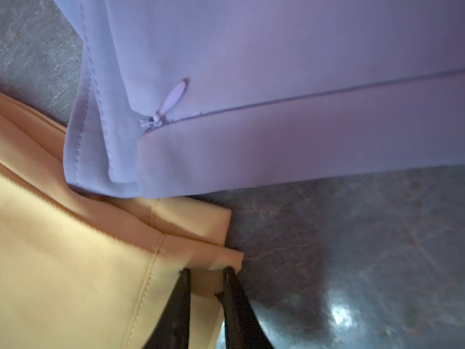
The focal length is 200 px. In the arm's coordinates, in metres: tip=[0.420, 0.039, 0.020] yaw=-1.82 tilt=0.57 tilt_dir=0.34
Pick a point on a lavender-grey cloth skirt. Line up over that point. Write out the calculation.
Lavender-grey cloth skirt: pixel (261, 91)
Where the gripper would land: (205, 283)
Offset right in the image ≈ 0.027 m
Offset up in the image ≈ 0.078 m
Image right, in the arm's axes = (cos(yaw), sin(yaw)) = (cos(-1.82), sin(-1.82)) = (-0.247, -0.969)
Image up, in the arm's axes = (-sin(yaw), cos(yaw)) = (0.969, -0.247)
Move = offset right · image right + offset up · image up = 0.027 · (-0.247, -0.969) + 0.078 · (0.969, -0.247) = (0.069, -0.045) m
Goal = tip + move = (0.420, 0.039) + (0.069, -0.045) = (0.489, -0.006) m
Distance to move = √(0.069² + (-0.045)²) = 0.082 m
Lined up before the move (within 0.02 m)? 0.082 ≥ 0.02, so no
